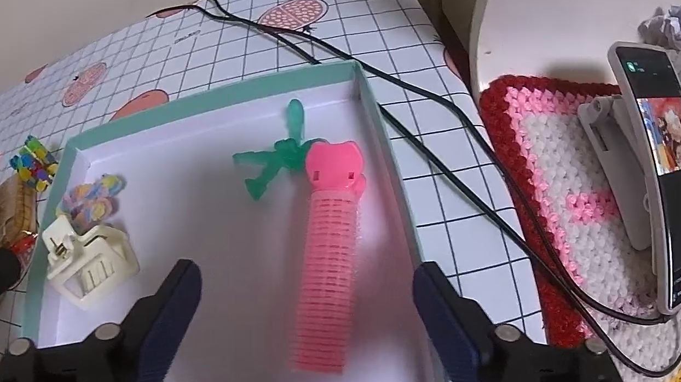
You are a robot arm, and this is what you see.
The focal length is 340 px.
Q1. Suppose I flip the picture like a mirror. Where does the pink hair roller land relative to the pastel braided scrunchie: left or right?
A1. left

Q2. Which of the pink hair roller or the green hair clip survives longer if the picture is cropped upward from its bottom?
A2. the green hair clip

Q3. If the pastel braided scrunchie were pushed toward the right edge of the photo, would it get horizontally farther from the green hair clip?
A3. no

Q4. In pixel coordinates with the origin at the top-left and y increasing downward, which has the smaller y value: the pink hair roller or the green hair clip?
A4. the green hair clip

